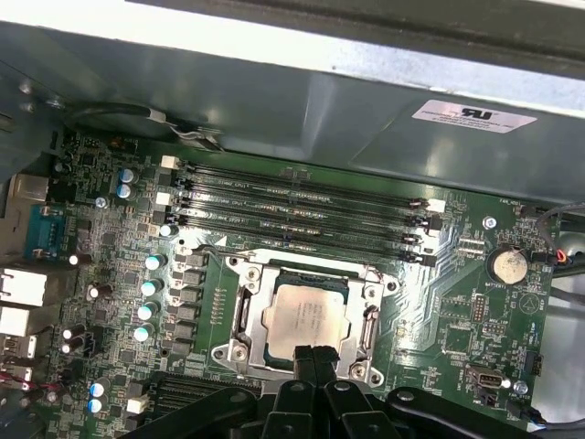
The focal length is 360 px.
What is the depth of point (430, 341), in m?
0.215
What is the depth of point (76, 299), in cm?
21.2
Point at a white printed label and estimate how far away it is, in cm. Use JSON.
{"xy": [476, 118], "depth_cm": 10.5}
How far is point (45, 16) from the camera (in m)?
0.064
